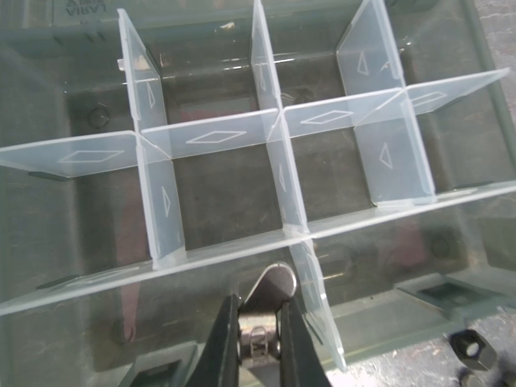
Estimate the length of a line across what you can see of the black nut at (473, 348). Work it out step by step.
True size ≈ 2.2 cm
Edge pixels: (461, 361), (484, 338)
Size in the image = √((484 - 461)² + (361 - 338)²) = 33 px
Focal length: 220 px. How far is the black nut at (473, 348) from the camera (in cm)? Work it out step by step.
Depth = focal length · true size / size in the image = 220 · 2.2 / 33 = 14.7 cm
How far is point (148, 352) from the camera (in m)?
0.141
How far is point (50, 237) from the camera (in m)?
0.148
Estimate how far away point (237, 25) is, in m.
0.137
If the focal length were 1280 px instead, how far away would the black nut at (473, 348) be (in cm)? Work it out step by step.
Depth = focal length · true size / size in the image = 1280 · 2.2 / 33 = 85.3 cm
